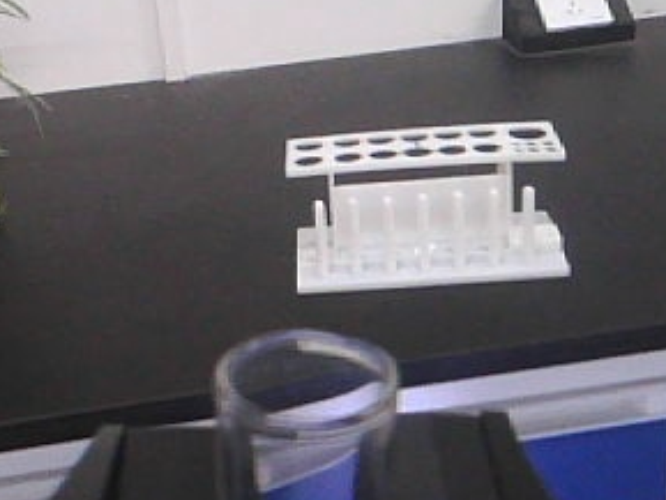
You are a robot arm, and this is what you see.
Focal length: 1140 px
### I want to know how far the surface at <229, 201> is from the camera.
I'd say 1067 millimetres.

### is the surface at <93, 427> closer than 1900 millimetres to the camera
yes

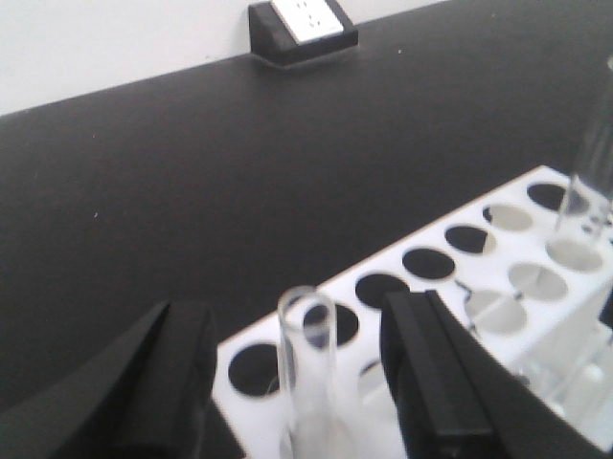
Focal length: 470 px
### I want to know how far the surface at <539, 319> is from the camera.
I'd say 190 millimetres.

### is the surface at <445, 350> closer than 210 millimetres to the camera
yes

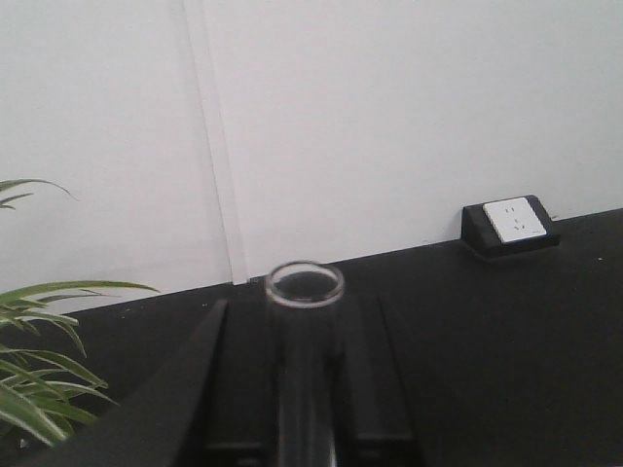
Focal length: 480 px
### I want to know how far the surface at <258, 440> is from the camera.
I'd say 75 millimetres.

### is the surface at <348, 384> closer than 150 millimetres to the camera
yes

